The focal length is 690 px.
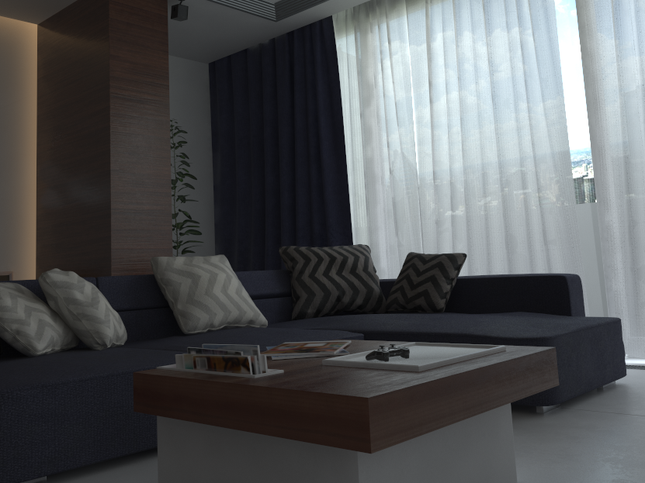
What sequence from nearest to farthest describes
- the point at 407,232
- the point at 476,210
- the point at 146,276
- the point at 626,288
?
the point at 146,276, the point at 626,288, the point at 476,210, the point at 407,232

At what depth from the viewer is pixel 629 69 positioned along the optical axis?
3733 mm

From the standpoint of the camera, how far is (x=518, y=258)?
4.28m

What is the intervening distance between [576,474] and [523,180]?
260 centimetres

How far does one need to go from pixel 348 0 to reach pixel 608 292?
106 inches

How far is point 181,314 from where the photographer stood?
3.22 meters

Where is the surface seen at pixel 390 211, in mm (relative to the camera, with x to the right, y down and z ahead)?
(491, -221, 4975)

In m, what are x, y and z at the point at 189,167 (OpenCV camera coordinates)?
(-1.18, -0.66, 6.07)

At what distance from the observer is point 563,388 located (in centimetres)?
268

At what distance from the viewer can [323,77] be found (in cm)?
533

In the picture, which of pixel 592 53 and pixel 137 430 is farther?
pixel 592 53

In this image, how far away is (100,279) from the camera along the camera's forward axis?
10.6 feet

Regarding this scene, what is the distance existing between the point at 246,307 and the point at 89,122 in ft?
6.41

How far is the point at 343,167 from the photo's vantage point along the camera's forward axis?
5182 millimetres

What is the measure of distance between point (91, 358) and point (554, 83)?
3.08m

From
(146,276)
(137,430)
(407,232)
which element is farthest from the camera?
(407,232)

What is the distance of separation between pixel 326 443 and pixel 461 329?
5.36 ft

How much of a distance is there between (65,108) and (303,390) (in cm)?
399

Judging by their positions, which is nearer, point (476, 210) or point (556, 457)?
point (556, 457)

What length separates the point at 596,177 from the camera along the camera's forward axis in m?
4.00

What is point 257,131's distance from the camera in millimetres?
5835

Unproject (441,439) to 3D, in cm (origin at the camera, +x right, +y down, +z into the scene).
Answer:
(27, 46, 163)

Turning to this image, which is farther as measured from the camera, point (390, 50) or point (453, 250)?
point (390, 50)
